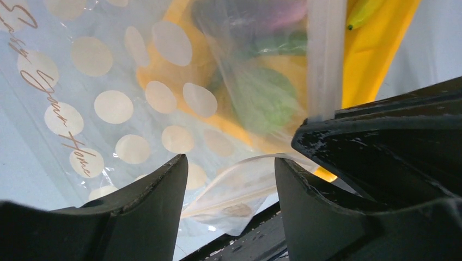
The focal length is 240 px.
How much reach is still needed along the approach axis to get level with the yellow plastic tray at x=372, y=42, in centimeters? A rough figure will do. roughly 21 cm
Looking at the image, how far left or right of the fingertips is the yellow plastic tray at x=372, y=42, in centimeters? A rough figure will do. right by 19 cm
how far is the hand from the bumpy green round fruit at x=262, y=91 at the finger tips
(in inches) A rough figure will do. roughly 5 in
